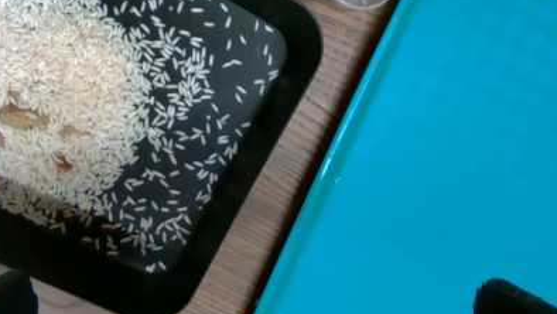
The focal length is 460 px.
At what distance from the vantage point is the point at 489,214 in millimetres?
311

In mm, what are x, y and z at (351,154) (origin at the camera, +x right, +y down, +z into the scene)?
(45, -2, 287)

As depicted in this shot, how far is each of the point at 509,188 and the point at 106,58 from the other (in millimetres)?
267

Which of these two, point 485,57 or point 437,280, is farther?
point 437,280

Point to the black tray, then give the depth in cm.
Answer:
[226,184], 27.3 cm

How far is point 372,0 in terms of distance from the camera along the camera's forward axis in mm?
268

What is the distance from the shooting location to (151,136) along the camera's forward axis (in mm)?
261

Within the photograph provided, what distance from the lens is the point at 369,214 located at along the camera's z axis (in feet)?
0.97

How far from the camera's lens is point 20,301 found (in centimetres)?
8.9

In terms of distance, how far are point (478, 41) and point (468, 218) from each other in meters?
0.11

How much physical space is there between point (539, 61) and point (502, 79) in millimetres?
28

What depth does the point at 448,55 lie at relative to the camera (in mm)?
287

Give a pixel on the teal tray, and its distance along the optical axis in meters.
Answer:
[511,161], 0.307 meters

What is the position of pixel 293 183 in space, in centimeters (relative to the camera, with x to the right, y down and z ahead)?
(0.9, 1.6, 28.6)

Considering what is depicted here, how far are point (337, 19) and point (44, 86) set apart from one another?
0.564ft

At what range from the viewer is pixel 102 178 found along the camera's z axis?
260 mm

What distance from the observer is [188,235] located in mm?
276

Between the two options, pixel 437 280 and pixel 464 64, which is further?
pixel 437 280

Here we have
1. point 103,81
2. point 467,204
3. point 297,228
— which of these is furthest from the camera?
point 467,204
